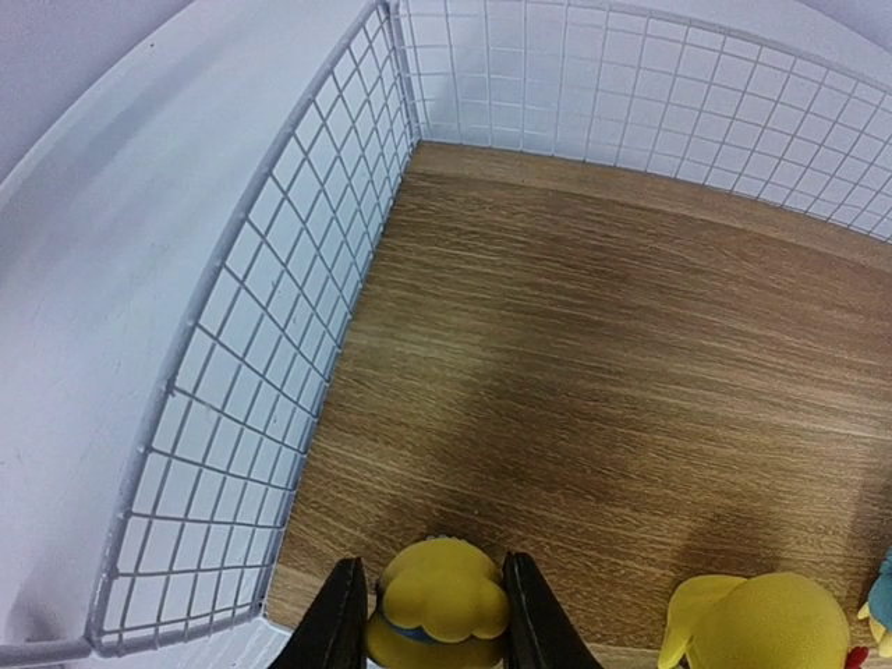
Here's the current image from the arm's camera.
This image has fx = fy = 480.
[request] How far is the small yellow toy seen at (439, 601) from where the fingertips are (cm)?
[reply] ~1.5 cm
